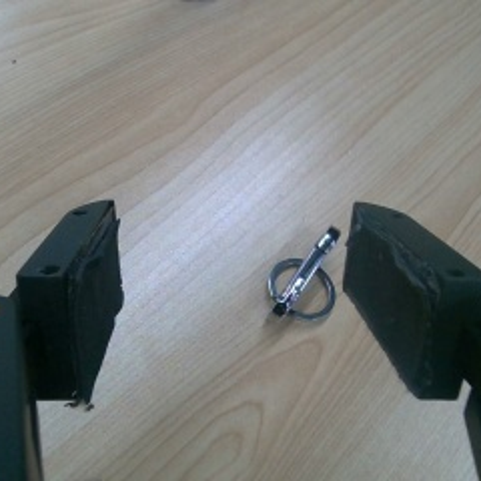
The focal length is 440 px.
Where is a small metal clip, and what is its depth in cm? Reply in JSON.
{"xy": [307, 265], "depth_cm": 18.4}
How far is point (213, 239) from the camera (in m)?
0.20
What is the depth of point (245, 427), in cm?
16.9
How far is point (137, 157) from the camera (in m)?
0.22
